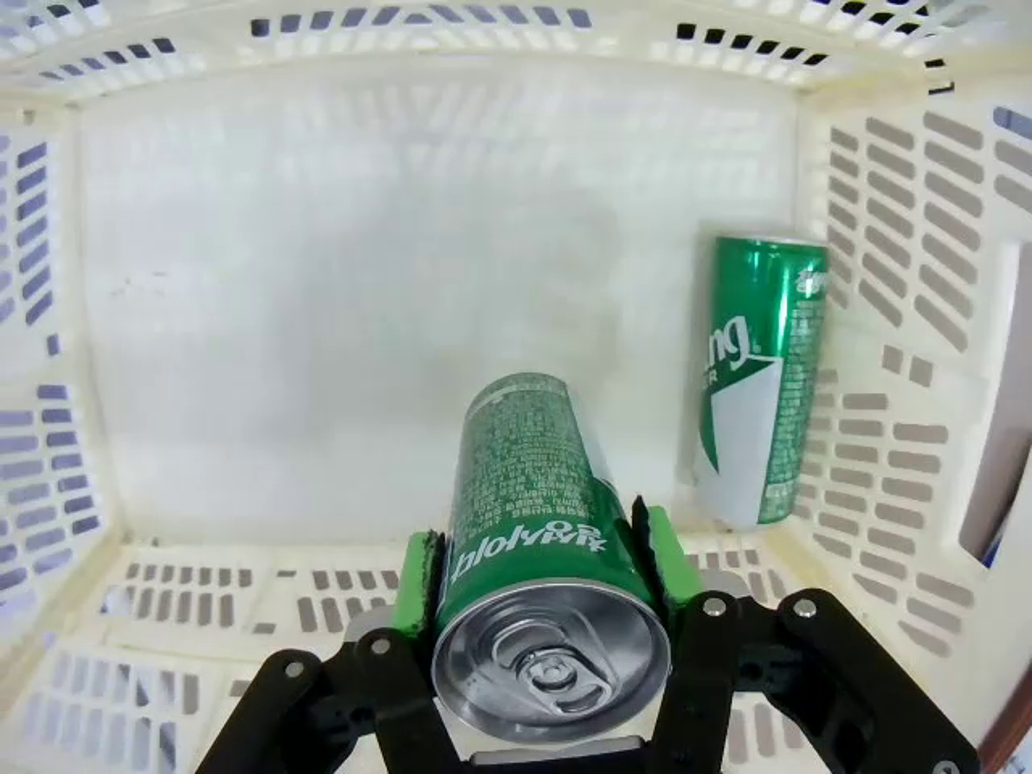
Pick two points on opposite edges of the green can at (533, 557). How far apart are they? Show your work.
Actual span ≈ 4.5 cm
Endpoints: (448, 550), (642, 567)
Apparent span = sqrt((642 - 448)^2 + (567 - 550)^2) = 195 px
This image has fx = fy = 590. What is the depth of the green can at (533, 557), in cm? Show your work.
Depth = focal length * actual span / apparent span = 590 * 4.5 / 195 = 13.6 cm
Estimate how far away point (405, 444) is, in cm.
27.6
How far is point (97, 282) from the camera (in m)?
0.236
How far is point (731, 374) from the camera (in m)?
0.241
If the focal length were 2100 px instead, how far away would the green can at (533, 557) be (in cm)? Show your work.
Depth = focal length * actual span / apparent span = 2100 * 4.5 / 195 = 48.5 cm
